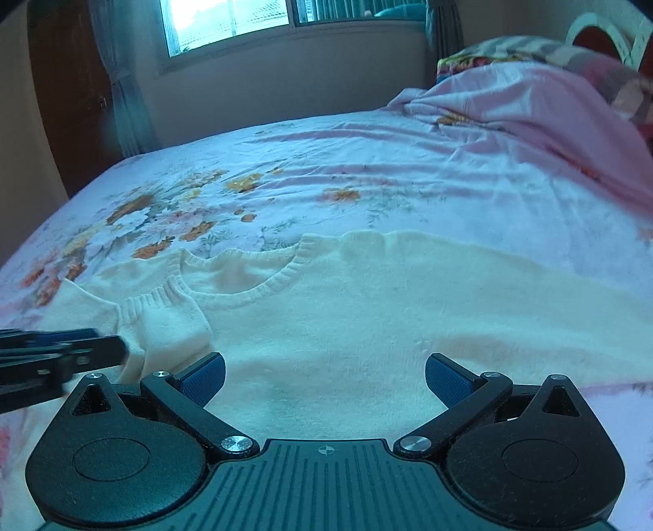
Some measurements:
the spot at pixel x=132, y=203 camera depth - 21.8 in
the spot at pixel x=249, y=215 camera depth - 15.5 in
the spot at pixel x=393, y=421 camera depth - 6.4 in
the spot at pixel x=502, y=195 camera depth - 13.9 in
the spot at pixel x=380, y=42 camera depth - 50.1 in
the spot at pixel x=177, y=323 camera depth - 9.6 in
